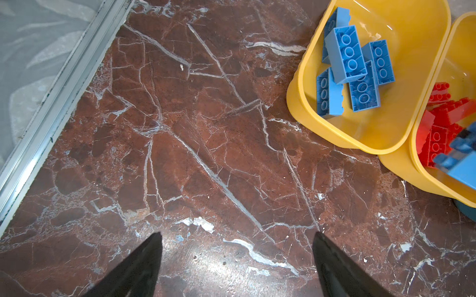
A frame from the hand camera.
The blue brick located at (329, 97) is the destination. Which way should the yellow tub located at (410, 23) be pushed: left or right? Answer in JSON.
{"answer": "left"}
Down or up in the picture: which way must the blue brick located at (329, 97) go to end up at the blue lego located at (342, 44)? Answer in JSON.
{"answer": "up"}
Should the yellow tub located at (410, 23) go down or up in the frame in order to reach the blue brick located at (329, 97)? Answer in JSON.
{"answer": "down"}
